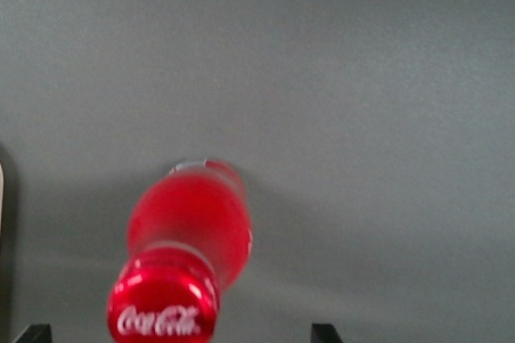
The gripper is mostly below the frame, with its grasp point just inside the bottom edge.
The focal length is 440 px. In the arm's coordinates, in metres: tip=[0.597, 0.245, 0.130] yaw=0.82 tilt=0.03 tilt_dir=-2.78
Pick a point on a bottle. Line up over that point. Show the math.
Bottle: at (190, 231)
Going straight down, the gripper lands at: (196, 235)
Gap right in the image ≈ 0.006 m
Gap up in the image ≈ 0.037 m
Image right, in the arm's axes = (cos(yaw), sin(yaw)) = (cos(0.82), sin(0.82)) = (0.682, 0.731)
Image up, in the arm's axes = (-sin(yaw), cos(yaw)) = (-0.731, 0.682)
Move = gap right * image right + gap up * image up = 0.006 * (0.682, 0.731) + 0.037 * (-0.731, 0.682) = (-0.023, 0.030) m
Target = tip + move = (0.597, 0.245) + (-0.023, 0.030) = (0.574, 0.275) m
Distance to move = sqrt((-0.023)^2 + 0.030^2) = 0.038 m
Lined up to begin with (within 0.02 m)? 0.038 >= 0.02, so no
